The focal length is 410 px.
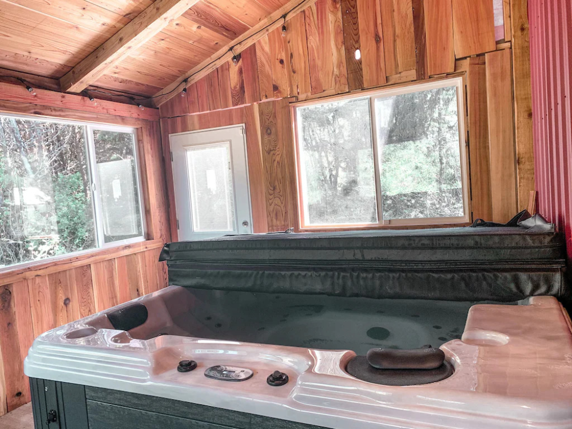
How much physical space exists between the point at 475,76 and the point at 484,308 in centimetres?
214

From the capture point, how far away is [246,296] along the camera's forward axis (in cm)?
176

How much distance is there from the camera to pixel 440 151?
293 cm

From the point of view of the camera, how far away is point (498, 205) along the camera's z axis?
2.76 meters

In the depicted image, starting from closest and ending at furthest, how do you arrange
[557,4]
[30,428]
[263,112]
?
[557,4] → [30,428] → [263,112]

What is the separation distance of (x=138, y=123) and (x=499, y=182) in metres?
3.02

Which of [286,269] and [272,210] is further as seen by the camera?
[272,210]

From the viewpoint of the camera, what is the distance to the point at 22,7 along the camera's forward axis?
7.48 ft

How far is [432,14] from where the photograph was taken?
2.85 metres

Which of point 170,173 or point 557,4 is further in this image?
point 170,173

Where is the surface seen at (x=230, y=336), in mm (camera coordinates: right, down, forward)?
(-239, 526, 1764)

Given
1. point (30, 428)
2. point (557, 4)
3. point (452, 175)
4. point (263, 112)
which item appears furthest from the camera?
point (263, 112)

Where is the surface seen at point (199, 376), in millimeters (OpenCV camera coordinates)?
(-204, 383, 966)

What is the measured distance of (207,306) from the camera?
6.08 ft

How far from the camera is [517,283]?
1254 millimetres

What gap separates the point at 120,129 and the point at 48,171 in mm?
827

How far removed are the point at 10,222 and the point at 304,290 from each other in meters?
2.16

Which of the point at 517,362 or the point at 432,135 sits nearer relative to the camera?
the point at 517,362

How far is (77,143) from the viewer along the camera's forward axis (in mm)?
3207

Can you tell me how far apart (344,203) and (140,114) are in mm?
2030

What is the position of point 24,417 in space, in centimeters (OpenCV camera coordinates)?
(-153, 119, 238)

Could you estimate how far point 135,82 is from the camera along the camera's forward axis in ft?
11.6

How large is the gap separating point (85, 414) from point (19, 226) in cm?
206
